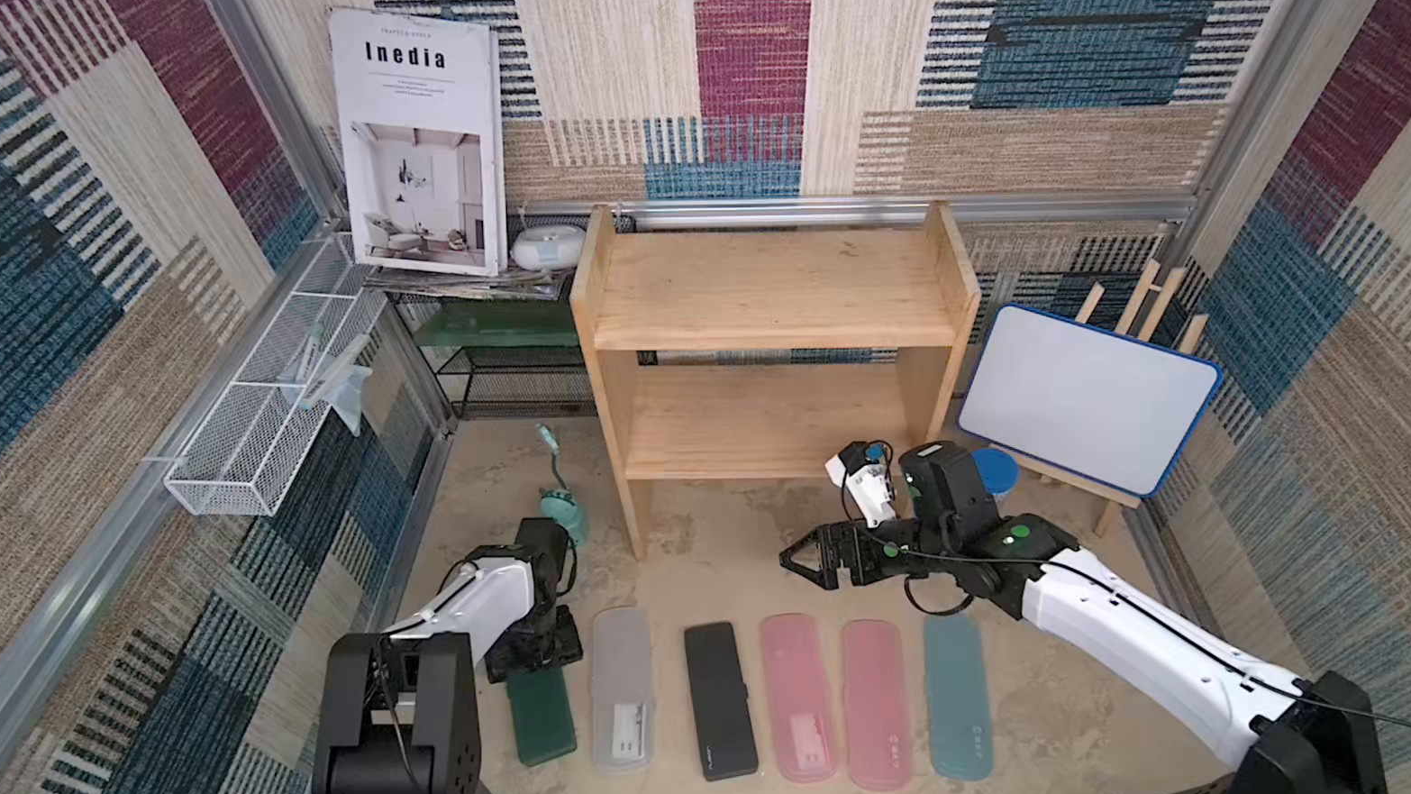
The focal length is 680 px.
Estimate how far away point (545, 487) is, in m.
0.994
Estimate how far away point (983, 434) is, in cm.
107.5
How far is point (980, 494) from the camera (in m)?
0.625
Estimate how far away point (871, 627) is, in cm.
96.5
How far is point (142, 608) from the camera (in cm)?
64.9
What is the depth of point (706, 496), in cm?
111.4
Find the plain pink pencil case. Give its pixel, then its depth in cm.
(875, 683), 91.0 cm
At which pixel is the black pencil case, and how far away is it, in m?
(723, 717), 0.864 m
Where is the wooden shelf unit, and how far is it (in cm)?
(710, 353), 119.3 cm
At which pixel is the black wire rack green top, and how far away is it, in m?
(496, 360), 1.171 m
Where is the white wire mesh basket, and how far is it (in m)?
(243, 460), 0.715 m
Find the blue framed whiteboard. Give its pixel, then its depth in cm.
(1038, 375), 95.0 cm
